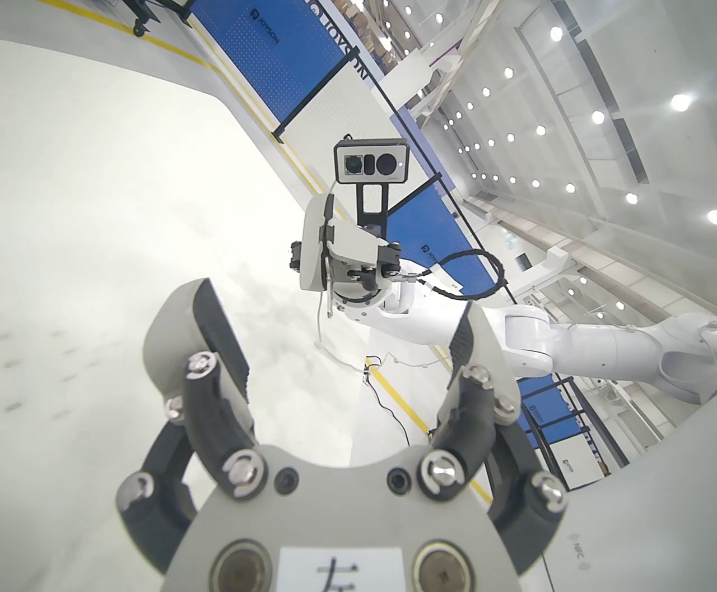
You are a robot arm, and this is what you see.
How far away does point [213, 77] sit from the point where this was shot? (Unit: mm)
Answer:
About 2288 millimetres.
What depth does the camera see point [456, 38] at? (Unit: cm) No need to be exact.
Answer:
Depth: 376 centimetres.
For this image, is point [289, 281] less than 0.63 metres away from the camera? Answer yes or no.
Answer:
Yes.
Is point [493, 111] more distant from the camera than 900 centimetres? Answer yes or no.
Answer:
No.
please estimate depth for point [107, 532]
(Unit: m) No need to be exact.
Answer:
0.14 metres from the camera.
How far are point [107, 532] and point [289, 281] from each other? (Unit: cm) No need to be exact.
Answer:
Somewhere around 34 centimetres.
